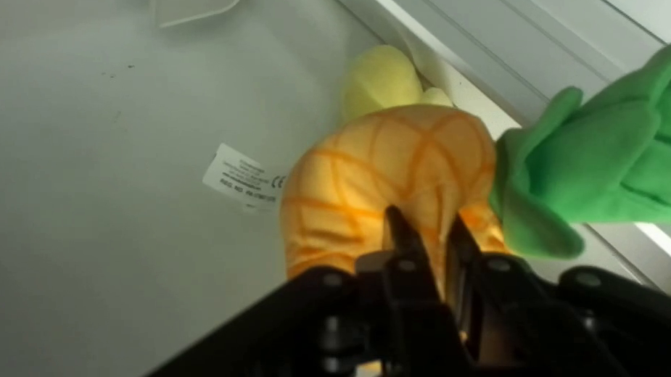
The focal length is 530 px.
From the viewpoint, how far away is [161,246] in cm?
32.1

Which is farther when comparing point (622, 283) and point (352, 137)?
point (352, 137)

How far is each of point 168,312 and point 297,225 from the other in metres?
0.156

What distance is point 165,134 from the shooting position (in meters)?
0.369

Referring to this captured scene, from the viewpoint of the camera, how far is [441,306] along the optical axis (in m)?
0.105

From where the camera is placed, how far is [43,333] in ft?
0.901

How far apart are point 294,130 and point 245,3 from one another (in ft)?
0.399

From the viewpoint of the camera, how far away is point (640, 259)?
29.7cm

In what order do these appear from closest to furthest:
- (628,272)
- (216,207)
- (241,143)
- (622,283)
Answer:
(622,283), (628,272), (216,207), (241,143)

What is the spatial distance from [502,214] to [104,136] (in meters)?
0.279

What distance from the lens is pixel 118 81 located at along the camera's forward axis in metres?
0.381

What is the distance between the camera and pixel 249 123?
397 mm

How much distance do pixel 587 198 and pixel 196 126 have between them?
28.0 centimetres

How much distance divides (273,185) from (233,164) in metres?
0.032

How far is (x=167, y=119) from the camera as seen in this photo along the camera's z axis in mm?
376

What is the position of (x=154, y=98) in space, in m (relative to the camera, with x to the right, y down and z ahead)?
(-0.132, -0.066, 0.383)

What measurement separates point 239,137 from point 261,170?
3.3 centimetres

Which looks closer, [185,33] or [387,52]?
[387,52]

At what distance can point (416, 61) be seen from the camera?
0.341 metres

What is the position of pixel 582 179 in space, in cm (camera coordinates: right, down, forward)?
(7.8, -0.3, 17.1)

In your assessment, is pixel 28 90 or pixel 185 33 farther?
pixel 185 33

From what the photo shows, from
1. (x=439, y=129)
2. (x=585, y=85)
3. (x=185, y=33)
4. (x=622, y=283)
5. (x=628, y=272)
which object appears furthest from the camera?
(x=185, y=33)

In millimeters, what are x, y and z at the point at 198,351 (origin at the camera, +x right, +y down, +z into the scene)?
(-25, 30, 98)
